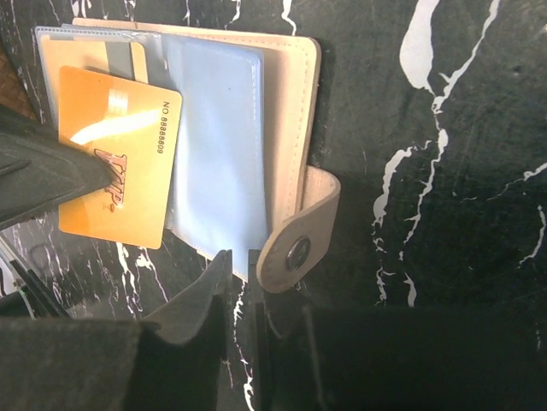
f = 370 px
The estimated depth of the orange-gold credit card at 128,197 from the camera is 0.177 m.
distance from the spot at 157,261 to the orange-gold credit card at 128,197 is roughly 0.068 m
The distance between the lens and the beige leather-like folding card holder at 291,86 is 0.118 m.
